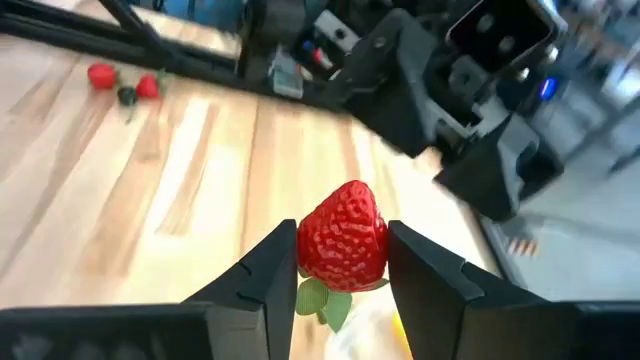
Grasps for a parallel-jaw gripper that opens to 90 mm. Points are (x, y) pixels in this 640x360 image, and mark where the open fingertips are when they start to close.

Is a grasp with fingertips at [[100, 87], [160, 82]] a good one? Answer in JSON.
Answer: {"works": false, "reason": "slips"}

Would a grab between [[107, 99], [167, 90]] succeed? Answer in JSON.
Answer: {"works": true}

